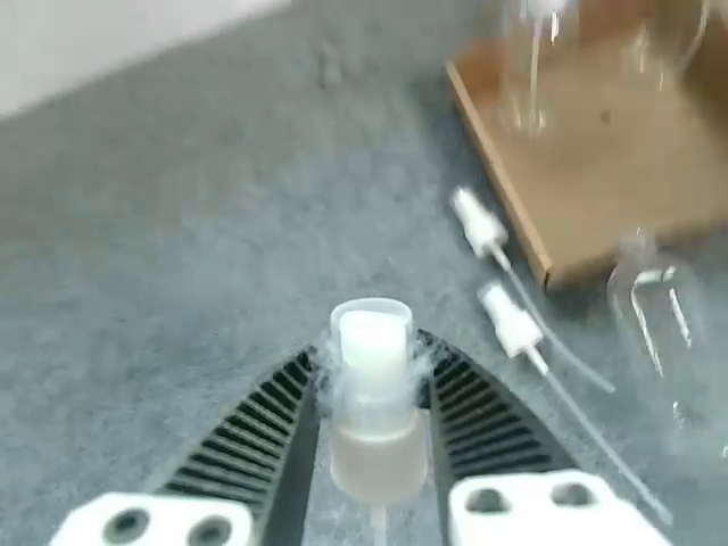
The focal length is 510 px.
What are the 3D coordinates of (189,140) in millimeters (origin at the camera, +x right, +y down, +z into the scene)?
(-139, -105, 411)

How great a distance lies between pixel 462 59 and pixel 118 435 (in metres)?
0.34

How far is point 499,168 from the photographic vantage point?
299 mm

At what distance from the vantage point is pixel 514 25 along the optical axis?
26.8 centimetres

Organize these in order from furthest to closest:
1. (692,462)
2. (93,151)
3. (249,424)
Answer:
(93,151)
(692,462)
(249,424)

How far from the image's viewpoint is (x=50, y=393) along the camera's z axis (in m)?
0.38

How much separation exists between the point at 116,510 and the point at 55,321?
1.239 ft

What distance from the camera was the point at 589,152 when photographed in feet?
1.07

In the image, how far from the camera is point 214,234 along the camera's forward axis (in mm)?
382

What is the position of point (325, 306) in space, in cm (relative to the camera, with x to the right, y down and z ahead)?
(-2.6, 2.3, 34.5)

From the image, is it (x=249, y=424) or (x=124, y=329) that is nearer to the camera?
(x=249, y=424)

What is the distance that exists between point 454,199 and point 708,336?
165 mm

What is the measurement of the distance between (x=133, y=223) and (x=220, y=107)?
11.4 centimetres

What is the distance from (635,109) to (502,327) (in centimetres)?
16.5

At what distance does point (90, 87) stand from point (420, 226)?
0.33m

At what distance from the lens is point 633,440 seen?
0.921 feet

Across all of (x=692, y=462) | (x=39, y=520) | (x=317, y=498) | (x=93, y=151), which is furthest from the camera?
(x=93, y=151)

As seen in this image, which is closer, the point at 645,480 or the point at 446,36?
the point at 645,480

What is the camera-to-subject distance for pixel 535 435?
0.09 m

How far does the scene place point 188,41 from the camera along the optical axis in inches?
17.31

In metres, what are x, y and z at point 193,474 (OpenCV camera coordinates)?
(-0.029, 0.035, 0.088)

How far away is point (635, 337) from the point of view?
0.967ft

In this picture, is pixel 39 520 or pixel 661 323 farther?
pixel 39 520
